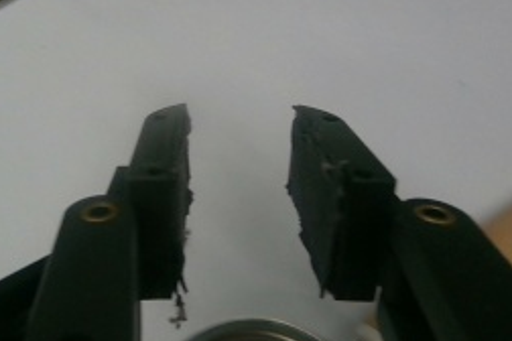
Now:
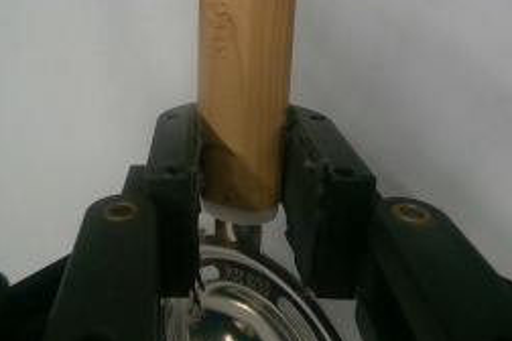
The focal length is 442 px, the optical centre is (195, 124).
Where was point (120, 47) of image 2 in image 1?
[1, 102]
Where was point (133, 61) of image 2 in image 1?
[12, 111]
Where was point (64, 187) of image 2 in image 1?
out of view
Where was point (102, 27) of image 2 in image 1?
out of view
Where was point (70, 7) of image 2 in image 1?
out of view
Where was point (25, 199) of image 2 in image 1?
out of view
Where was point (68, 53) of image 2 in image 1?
out of view
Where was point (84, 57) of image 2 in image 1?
out of view
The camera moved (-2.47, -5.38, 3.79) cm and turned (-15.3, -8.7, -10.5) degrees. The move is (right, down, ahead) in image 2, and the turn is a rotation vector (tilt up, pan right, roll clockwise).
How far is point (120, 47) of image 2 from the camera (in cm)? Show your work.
Match in image 1: (1, 102)
Lens distortion: small
Corrected for the turn = (1, 102) rotated by (15.3, 8.7, 10.5) degrees = (86, -46)
Parallax in y = -46 − 47 = -93 px
Pixels from centre = -46 − 124 = -170 px
Depth = (focal length × move down − pixels from centre × move ahead) / parallax = (442 × (-5.38) − (-170) × 3.79) / (-93) = (-2377.96 − (-644.3)) / (-93) = -1733.66 / (-93) = 18.6 cm
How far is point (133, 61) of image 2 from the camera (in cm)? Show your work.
Match in image 1: (12, 111)
Lens distortion: small
Corrected for the turn = (12, 111) rotated by (15.3, 8.7, 10.5) degrees = (95, -35)
Parallax in y = -35 − 61 = -96 px
Pixels from centre = -35 − 124 = -159 px
Depth = (focal length × move down − pixels from centre × move ahead) / parallax = (442 × (-5.38) − (-159) × 3.79) / (-96) = (-2377.96 − (-602.61)) / (-96) = -1775.35 / (-96) = 18.5 cm
